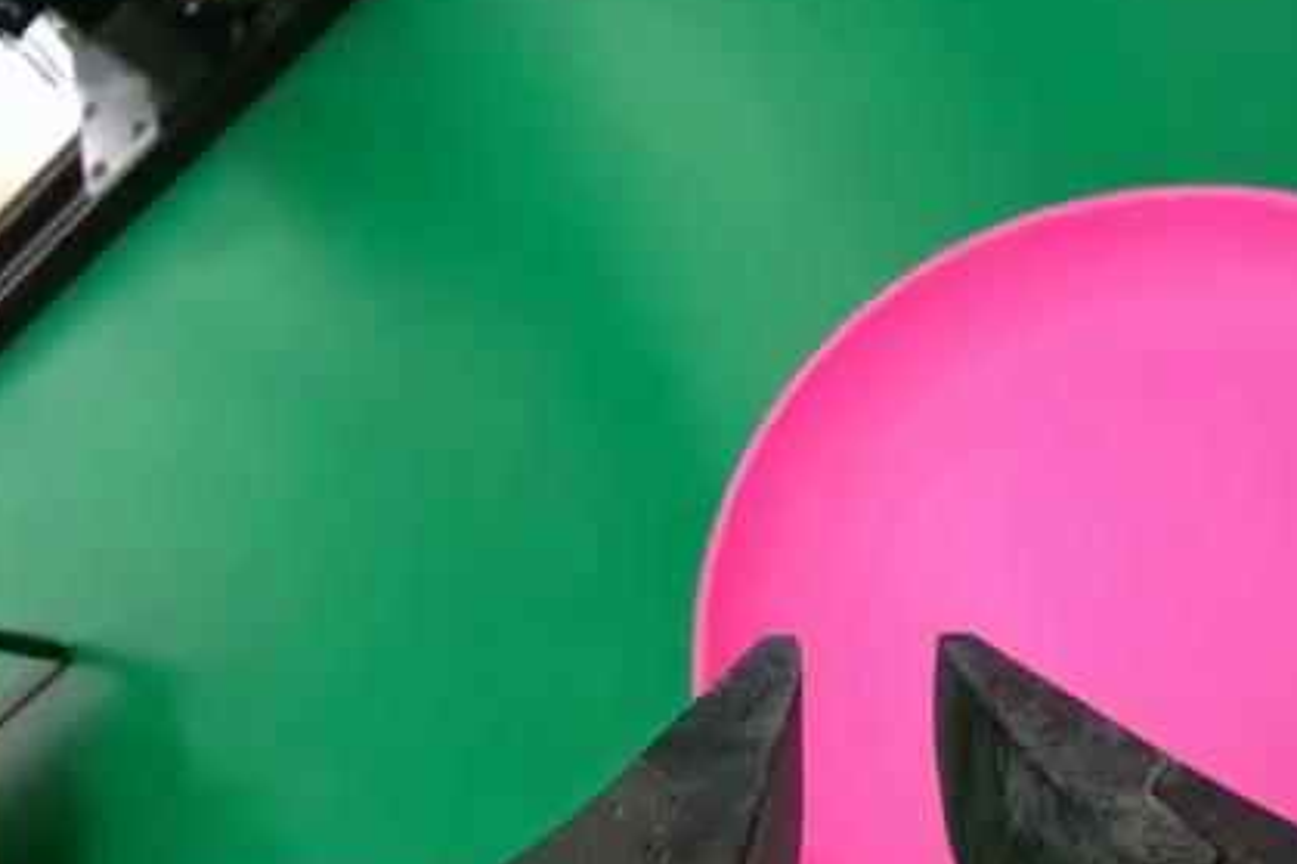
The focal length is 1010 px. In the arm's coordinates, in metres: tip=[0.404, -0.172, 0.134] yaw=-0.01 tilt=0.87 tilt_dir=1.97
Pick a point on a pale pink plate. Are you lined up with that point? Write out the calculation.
Pale pink plate: pixel (1199, 447)
Where the gripper would land, going straight down: (1082, 828)
Offset right in the image ≈ 0.037 m
Offset up in the image ≈ 0.079 m
Image right, in the arm's axes = (cos(yaw), sin(yaw)) = (cos(-0.01), sin(-0.01)) = (1.000, -0.010)
Image up, in the arm's axes = (-sin(yaw), cos(yaw)) = (0.010, 1.000)
Move = offset right * image right + offset up * image up = 0.037 * (1.000, -0.010) + 0.079 * (0.010, 1.000) = (0.038, 0.079) m
Goal = tip + move = (0.404, -0.172) + (0.038, 0.079) = (0.442, -0.093) m
Length of the move = sqrt(0.038^2 + 0.079^2) = 0.088 m
Lined up (within 0.02 m)? 0.088 >= 0.02, so no
